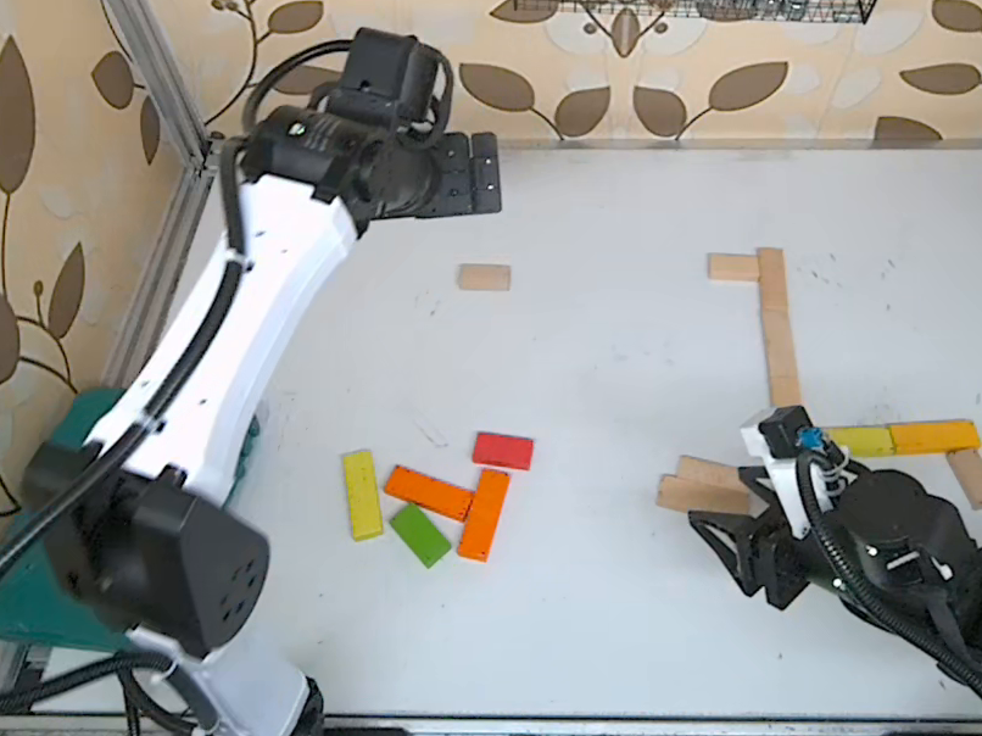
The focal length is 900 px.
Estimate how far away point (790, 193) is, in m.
1.211
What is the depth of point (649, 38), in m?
1.134
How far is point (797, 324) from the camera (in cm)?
105.2
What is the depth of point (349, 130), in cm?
54.4
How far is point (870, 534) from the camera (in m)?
0.574
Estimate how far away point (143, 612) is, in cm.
47.3
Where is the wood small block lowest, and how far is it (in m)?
(971, 470), 0.925 m
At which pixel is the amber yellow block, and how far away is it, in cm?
(919, 436), 93.7 cm
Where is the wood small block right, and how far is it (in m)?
(724, 268), 1.089 m
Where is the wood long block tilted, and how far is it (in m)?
(774, 294), 1.072 m
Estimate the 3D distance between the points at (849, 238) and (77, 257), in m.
0.905
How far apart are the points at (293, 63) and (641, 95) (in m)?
0.575
